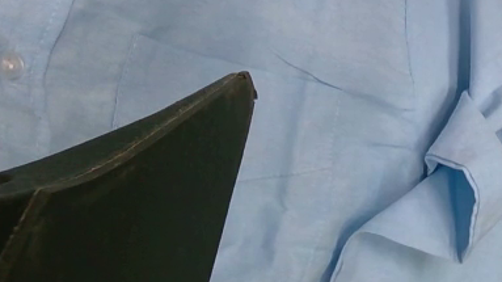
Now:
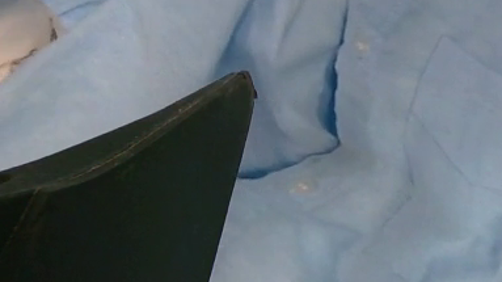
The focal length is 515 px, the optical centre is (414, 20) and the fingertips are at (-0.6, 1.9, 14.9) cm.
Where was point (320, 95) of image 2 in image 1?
out of view
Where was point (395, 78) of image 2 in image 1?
[78, 92]
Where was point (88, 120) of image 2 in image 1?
out of view
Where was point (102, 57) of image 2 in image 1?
out of view
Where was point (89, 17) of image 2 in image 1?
out of view
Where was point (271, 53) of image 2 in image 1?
out of view
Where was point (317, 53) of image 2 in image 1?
out of view
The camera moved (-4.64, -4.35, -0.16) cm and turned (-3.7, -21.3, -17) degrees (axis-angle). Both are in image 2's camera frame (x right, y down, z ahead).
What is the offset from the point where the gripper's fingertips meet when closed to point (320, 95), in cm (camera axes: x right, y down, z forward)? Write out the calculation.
In image 1: out of view, so can't triangulate
Estimated depth ≈ 20.8 cm
Right of the camera = (x - centre x) · depth / focal length = (320 - 414) · 20.8 / 515 = -3.8 cm
Down from the camera = (y - centre y) · depth / focal length = (95 - 20) · 20.8 / 515 = 3.0 cm
From the fingertips = (right, down, depth) - fingertips = (-3.8, 3.0, 20.8) - (-0.6, 1.9, 14.9) = (-3.2, 1.1, 5.9) cm
Between the fingers? no
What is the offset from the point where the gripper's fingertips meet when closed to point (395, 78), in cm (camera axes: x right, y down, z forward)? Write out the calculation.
In image 1: (78, 92)
Lens distortion: small
Corrected for the turn = (78, 92) rotated by (3.7, 21.3, 17) degrees = (304, -10)
Shift in x = 304 - 395 = -91 px
Pixels from centre = 304 - 414 = -110 px
Depth = (focal length · move right - pixels from centre · move ahead) / shift = (515 · (-4.64) - (-110) · (-0.16)) / (-91) = (-2389.6 - 17.6) / (-91) = -2407.2 / (-91) = 26.5 cm
Right of the camera = (x - centre x) · depth / focal length = (395 - 414) · 26.5 / 515 = -1.0 cm
Down from the camera = (y - centre y) · depth / focal length = (78 - 20) · 26.5 / 515 = 3.0 cm
From the fingertips = (right, down, depth) - fingertips = (-1.0, 3.0, 26.5) - (-0.6, 1.9, 14.9) = (-0.4, 1.1, 11.6) cm
Between the fingers? no
